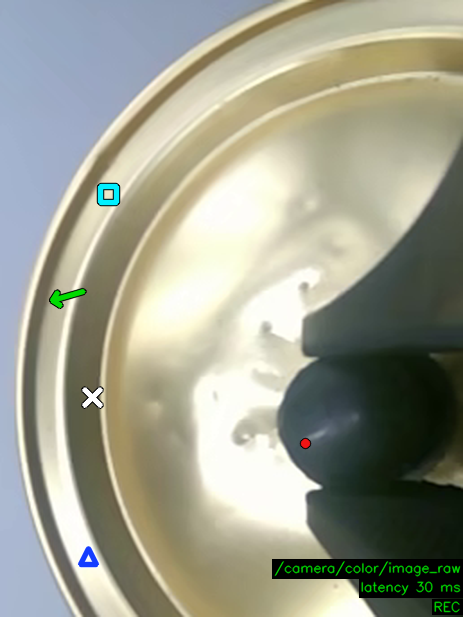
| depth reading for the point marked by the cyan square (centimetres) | 14.5 |
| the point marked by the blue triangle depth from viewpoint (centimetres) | 13.9 |
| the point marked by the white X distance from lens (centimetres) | 14.4 |
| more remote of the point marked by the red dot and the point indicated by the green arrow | point indicated by the green arrow |
